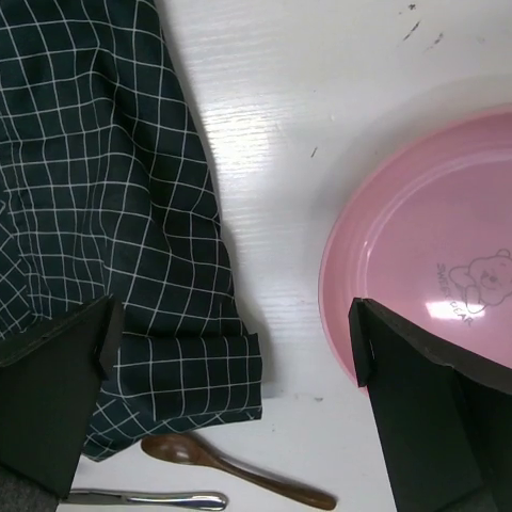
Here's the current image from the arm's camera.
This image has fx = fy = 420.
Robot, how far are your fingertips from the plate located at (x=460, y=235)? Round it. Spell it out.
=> seventeen centimetres
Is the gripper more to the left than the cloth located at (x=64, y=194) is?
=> no
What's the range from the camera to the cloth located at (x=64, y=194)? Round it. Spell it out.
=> twenty-eight centimetres
